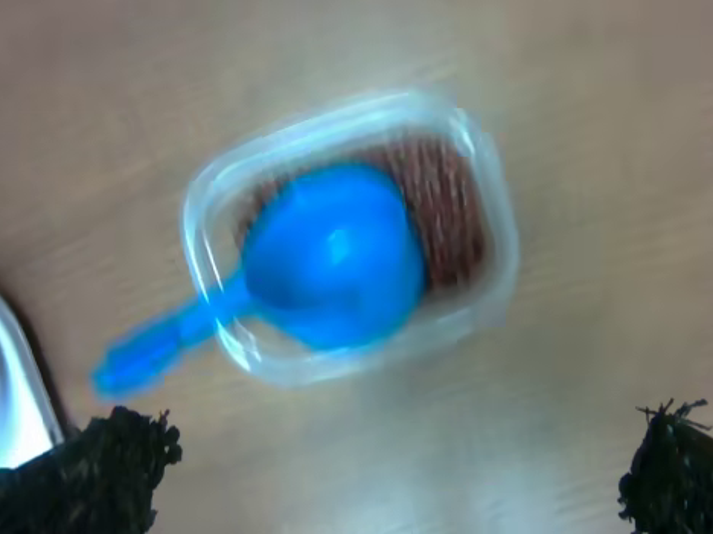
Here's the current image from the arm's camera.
> Which object, the small blue scoop or the handle, has more distance to the camera?
The small blue scoop, it's more distant.
> How long does the handle measure from end to end? Round it.
About 9 centimetres.
